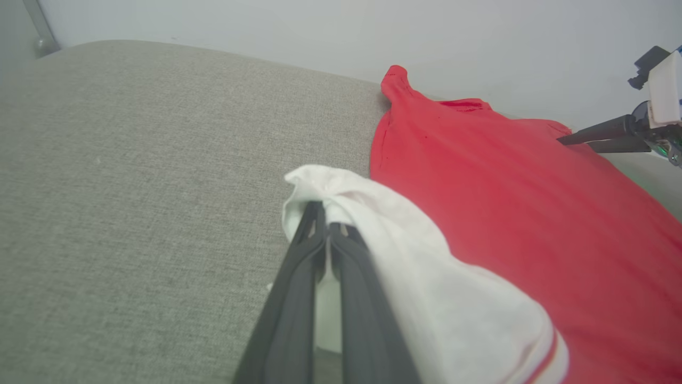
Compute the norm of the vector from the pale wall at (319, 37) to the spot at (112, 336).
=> Approximately 52.7 centimeters.
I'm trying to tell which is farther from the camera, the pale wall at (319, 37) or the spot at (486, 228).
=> the pale wall at (319, 37)
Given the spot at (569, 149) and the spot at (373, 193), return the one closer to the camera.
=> The spot at (373, 193) sits closer.
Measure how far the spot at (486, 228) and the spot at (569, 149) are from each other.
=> Around 23.8 centimeters, point to point.
